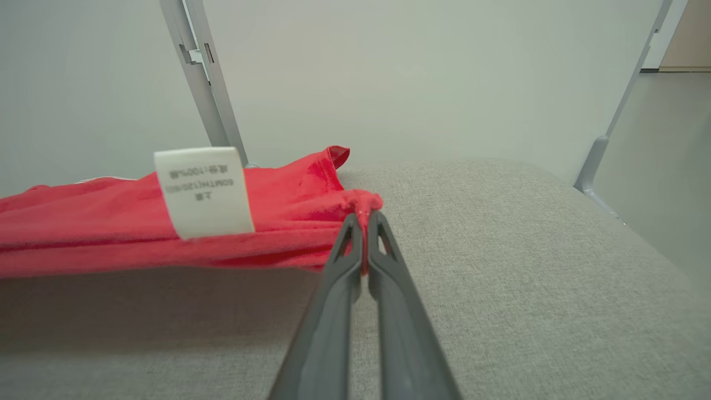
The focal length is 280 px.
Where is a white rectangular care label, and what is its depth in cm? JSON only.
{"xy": [203, 191], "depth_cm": 9.3}
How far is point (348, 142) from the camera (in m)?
0.668
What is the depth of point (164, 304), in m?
0.195
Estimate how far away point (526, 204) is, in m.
0.294
